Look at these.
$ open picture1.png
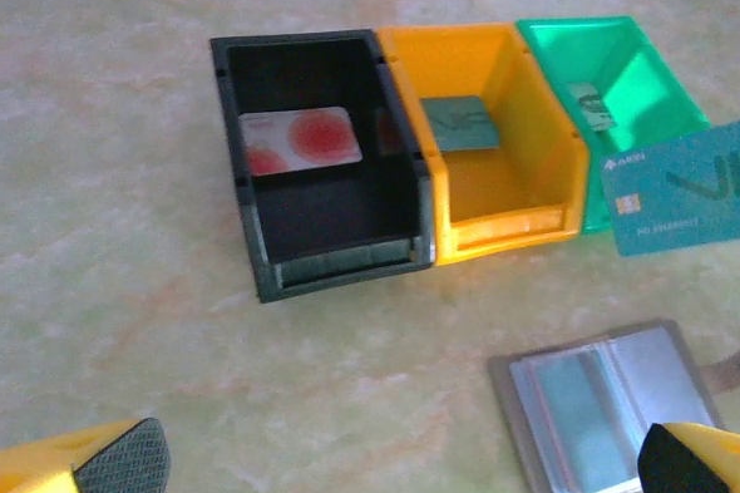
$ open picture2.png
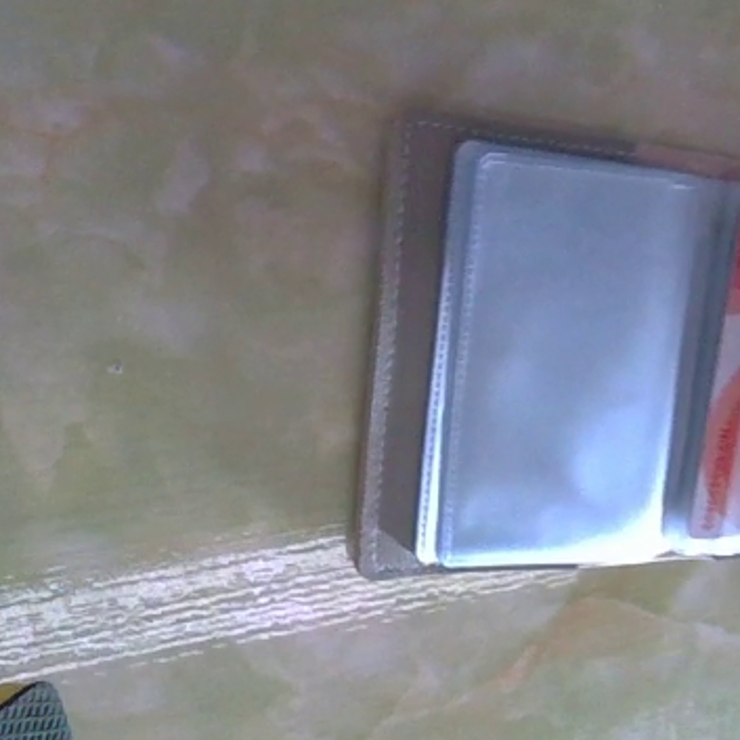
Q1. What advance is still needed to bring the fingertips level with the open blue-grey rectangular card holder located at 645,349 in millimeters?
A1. 111 millimeters.

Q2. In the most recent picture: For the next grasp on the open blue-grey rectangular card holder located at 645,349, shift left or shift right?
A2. Right.

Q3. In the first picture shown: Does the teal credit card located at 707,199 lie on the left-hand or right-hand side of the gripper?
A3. Right.

